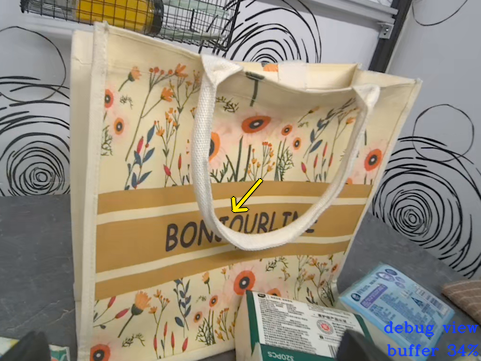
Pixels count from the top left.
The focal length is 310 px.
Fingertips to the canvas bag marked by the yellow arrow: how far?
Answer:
about 260 millimetres
